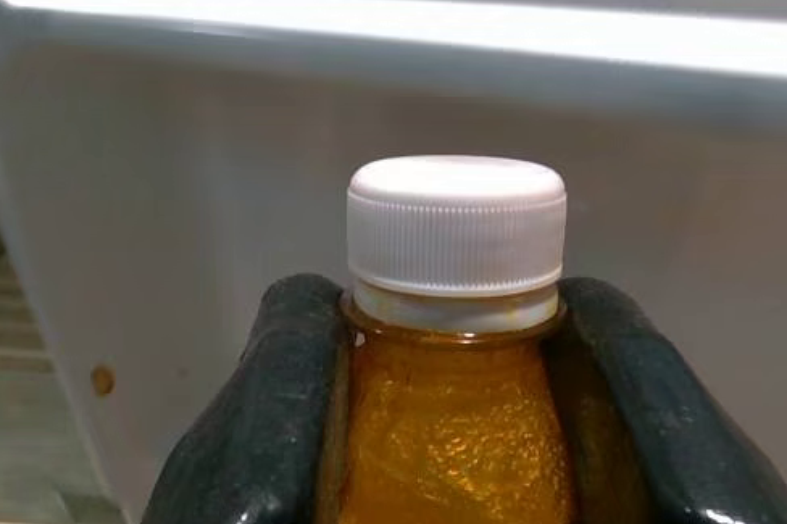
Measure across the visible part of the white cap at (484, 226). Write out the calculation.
Actual size ≈ 2.6 cm
Endpoints: (347, 226), (565, 226)
Size in pixels = 565 − 347 = 218 px
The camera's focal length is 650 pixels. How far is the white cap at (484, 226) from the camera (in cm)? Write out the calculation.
Distance from the camera = focal length × actual size ÷ size in pixels = 650 × 2.6 ÷ 218 = 7.8 cm
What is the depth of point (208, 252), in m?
0.288
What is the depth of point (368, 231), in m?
0.077
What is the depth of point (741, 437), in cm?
6.1
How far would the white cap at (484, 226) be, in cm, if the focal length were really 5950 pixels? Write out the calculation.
Distance from the camera = focal length × actual size ÷ size in pixels = 5950 × 2.6 ÷ 218 = 71.0 cm
